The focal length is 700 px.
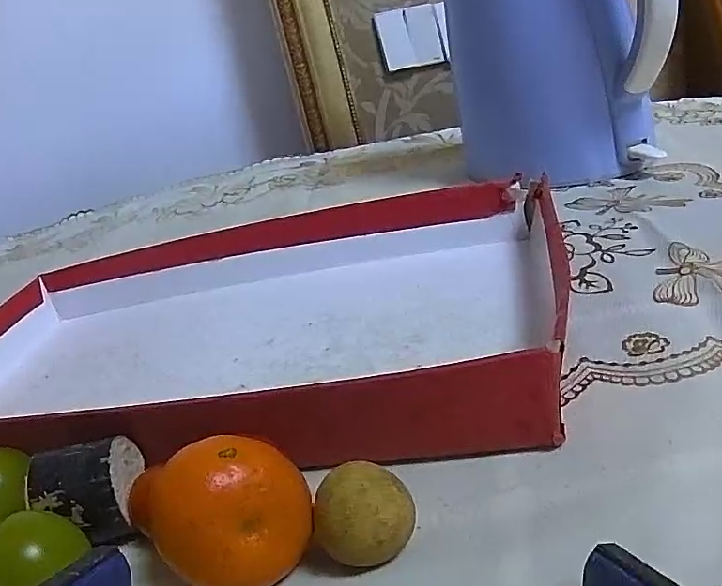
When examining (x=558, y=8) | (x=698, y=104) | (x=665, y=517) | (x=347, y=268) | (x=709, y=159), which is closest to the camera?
(x=665, y=517)

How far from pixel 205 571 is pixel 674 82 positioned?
1113 millimetres

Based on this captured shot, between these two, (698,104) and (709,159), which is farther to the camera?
(698,104)

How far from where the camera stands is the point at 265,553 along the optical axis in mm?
170

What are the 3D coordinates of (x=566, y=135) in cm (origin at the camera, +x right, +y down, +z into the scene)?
(13.6, -10.8, 45.0)

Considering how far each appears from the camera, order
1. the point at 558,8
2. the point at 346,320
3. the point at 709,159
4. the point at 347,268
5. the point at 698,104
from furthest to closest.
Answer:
the point at 698,104 → the point at 709,159 → the point at 558,8 → the point at 347,268 → the point at 346,320

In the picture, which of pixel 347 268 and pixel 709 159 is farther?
pixel 709 159

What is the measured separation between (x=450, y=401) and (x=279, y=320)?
154mm

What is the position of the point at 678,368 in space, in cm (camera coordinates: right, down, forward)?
(11.2, 2.4, 23.0)

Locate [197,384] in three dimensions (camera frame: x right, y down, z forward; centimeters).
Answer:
(-7.2, 4.0, 30.2)

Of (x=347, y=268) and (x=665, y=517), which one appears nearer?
(x=665, y=517)

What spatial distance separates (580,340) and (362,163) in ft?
1.392

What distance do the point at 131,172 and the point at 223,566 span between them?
0.977m

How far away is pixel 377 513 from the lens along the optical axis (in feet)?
0.565

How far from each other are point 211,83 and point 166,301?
704mm

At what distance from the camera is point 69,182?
104.0 centimetres

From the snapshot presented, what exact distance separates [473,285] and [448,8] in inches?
9.87

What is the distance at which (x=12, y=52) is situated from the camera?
0.961 metres

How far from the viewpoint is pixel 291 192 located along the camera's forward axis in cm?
60.1

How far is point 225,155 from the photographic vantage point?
1066mm

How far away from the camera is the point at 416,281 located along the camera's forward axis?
351mm

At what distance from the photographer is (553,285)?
10.47 inches

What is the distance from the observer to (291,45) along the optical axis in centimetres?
93.3
